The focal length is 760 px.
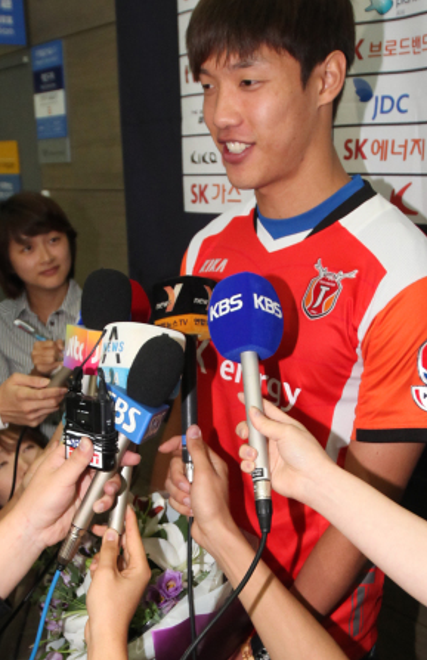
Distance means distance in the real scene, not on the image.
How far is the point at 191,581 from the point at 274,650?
0.50ft

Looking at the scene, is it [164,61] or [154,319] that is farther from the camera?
[164,61]

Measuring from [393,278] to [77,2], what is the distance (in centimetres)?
208

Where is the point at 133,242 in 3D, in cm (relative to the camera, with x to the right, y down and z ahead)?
(-27, -28, 262)

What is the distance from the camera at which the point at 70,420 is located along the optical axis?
3.14 feet

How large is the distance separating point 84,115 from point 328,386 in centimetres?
191

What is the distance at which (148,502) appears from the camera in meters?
1.32

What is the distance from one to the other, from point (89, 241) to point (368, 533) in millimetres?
2201

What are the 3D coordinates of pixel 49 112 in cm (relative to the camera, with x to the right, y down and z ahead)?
(-64, -82, 307)

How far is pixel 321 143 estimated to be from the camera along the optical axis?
4.50ft

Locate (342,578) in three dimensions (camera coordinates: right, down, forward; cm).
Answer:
(21, 40, 118)

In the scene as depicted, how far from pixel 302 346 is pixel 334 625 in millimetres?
491

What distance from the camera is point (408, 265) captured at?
48.8 inches

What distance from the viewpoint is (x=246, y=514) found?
1342 millimetres

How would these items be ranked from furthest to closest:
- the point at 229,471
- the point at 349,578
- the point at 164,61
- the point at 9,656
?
the point at 164,61 → the point at 9,656 → the point at 229,471 → the point at 349,578

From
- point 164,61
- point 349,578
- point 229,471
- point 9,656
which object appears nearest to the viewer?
point 349,578

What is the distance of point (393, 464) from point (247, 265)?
1.53 ft

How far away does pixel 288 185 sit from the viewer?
138 centimetres

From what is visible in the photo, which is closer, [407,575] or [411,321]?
[407,575]

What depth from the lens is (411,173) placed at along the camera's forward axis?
1.74 meters

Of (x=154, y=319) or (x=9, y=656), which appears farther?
(x=9, y=656)

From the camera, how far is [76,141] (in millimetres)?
2950

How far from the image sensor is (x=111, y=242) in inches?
110
